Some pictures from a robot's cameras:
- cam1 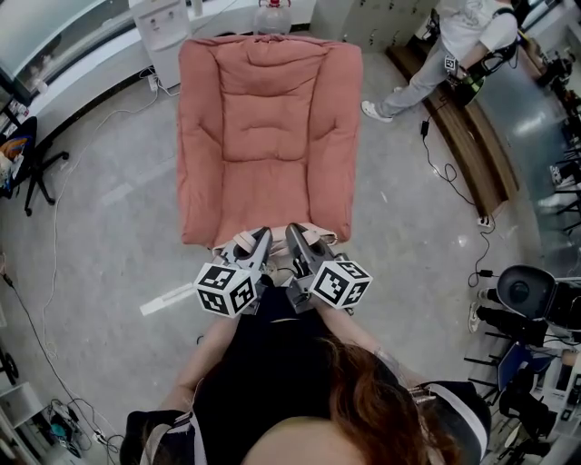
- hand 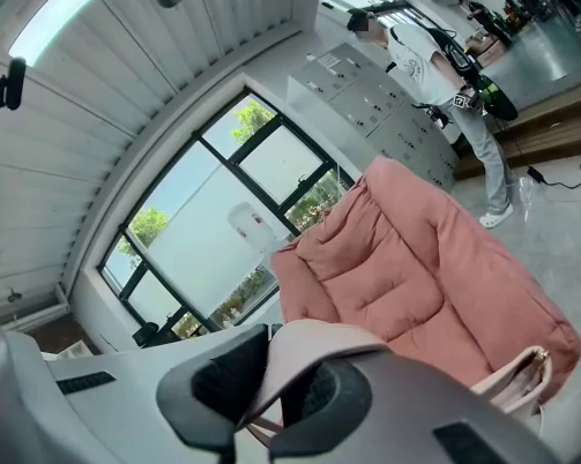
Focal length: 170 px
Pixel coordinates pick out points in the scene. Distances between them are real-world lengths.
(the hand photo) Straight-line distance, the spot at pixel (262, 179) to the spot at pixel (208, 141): 3.0 feet.
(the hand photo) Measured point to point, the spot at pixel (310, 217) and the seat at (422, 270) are 5.6 feet apart.
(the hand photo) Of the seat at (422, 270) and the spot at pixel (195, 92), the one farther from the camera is the spot at pixel (195, 92).
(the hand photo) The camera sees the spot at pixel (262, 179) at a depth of 6.8 feet.
